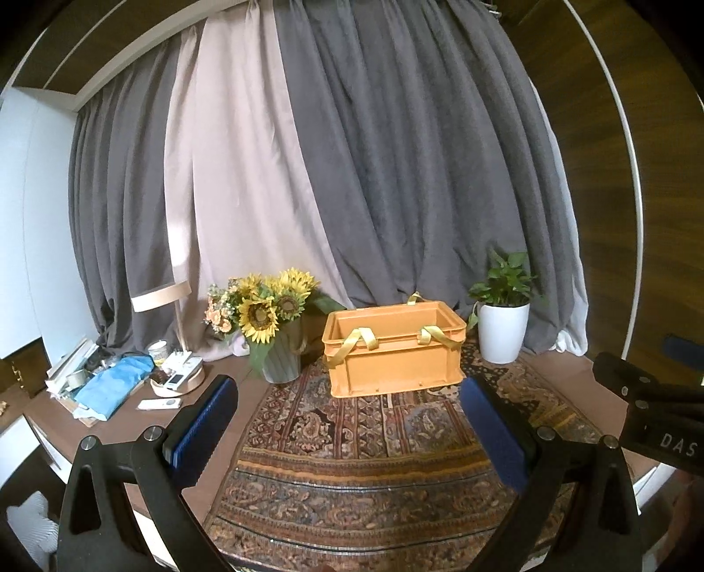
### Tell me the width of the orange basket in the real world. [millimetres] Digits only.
279

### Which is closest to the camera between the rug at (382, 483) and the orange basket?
rug

